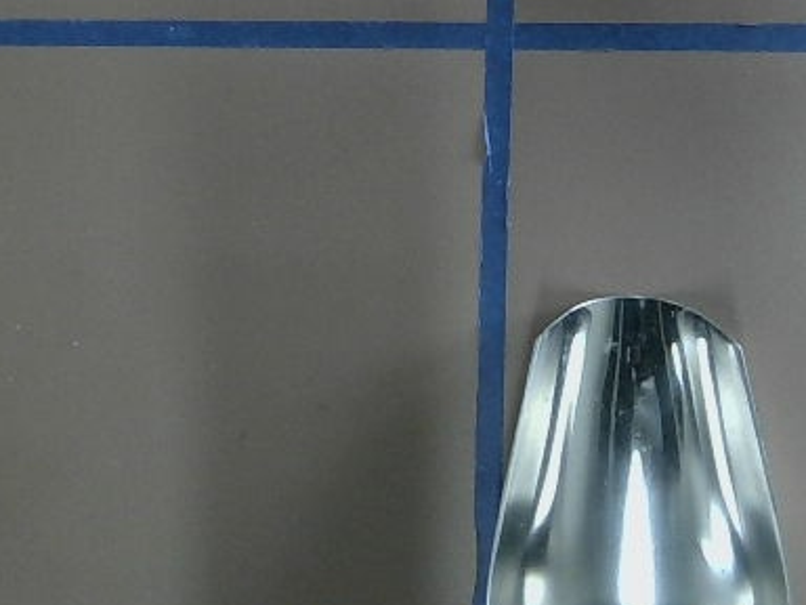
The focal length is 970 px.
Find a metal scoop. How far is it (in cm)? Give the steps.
Location: (632, 517)
Endpoints: (502, 499), (771, 499)
Size in pixels = 771 − 502 = 269 px
Actual size ≈ 9.2 cm
Distance from the camera = focal length × actual size / size in pixels = 970 × 9.2 / 269 = 33.2 cm
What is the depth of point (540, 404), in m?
0.341
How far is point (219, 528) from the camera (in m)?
0.362
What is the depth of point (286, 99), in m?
0.360
